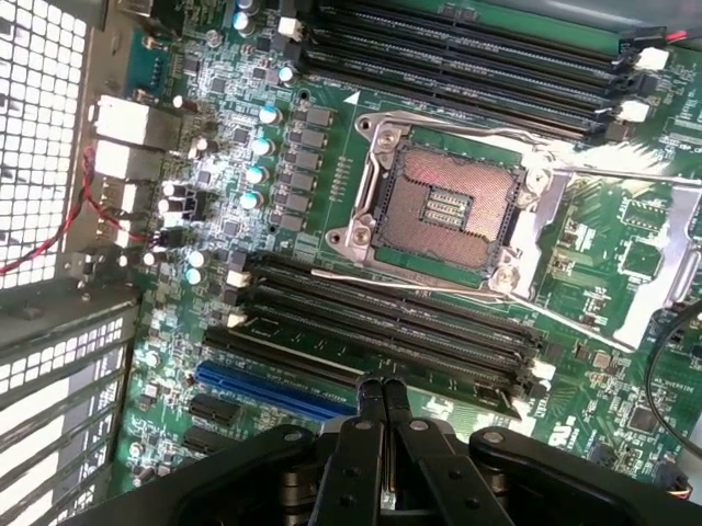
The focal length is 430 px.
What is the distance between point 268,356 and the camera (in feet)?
0.706

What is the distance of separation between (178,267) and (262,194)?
6.1 cm

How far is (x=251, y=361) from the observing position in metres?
0.230

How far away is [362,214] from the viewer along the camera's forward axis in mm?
205

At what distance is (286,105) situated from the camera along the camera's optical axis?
20.6cm

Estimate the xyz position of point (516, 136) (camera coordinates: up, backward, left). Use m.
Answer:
(0.059, -0.192, -0.074)

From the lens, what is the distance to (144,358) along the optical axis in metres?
0.240

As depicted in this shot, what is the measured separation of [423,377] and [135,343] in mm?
159

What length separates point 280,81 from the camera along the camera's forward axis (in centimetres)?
20.4

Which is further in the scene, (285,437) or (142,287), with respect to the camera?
(142,287)

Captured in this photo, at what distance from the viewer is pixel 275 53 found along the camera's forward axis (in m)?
0.203

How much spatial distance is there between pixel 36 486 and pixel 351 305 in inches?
6.55

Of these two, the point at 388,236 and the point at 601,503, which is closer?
the point at 601,503

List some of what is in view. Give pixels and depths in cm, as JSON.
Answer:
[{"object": "slot bank", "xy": [385, 318], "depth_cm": 21.1}]

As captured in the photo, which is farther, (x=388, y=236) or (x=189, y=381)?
(x=189, y=381)

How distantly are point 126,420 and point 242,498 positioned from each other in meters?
0.197

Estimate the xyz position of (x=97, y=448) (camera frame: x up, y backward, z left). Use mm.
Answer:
(-100, -235, 140)

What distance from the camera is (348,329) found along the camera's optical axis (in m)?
0.215
